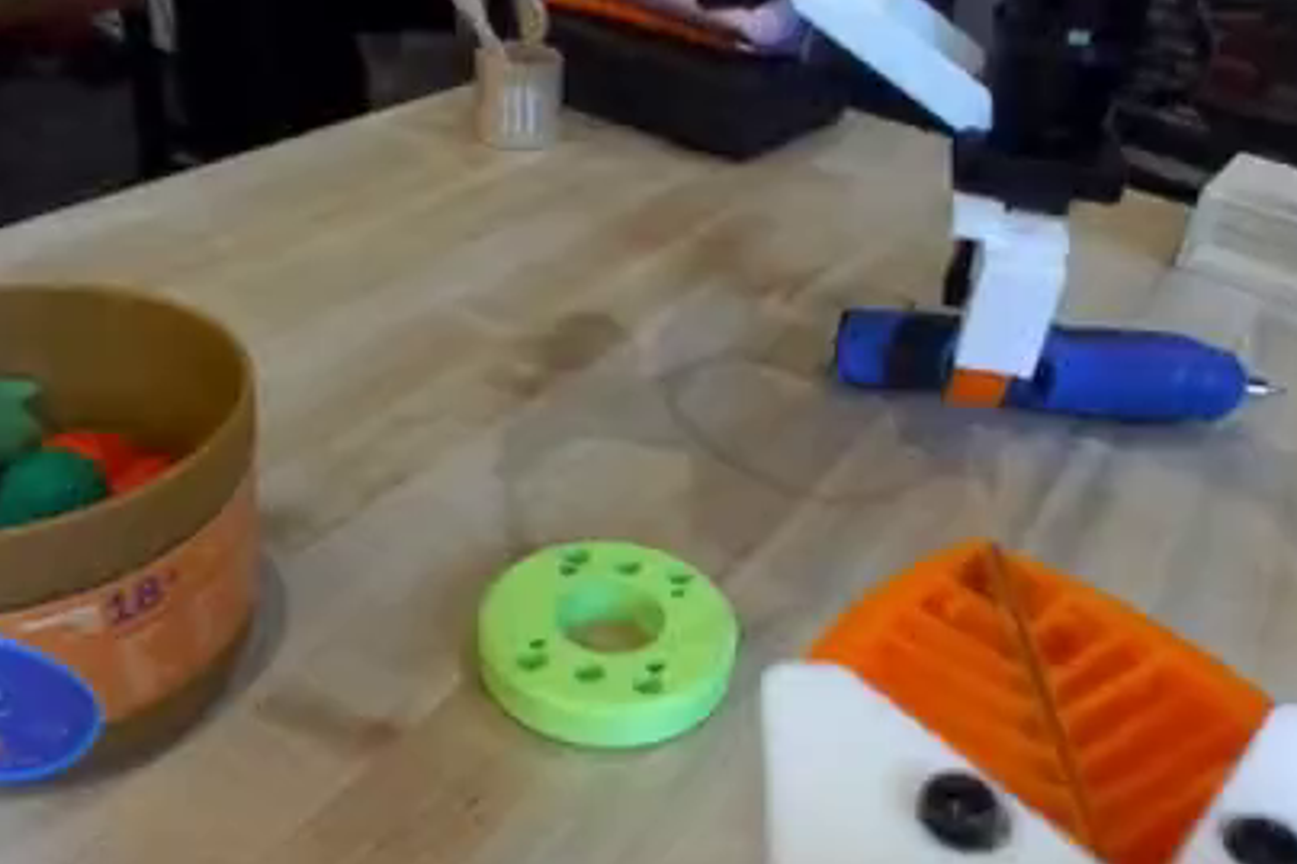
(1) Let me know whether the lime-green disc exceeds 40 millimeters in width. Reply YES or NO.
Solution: YES
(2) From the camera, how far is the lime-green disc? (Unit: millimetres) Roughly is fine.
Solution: 413 millimeters
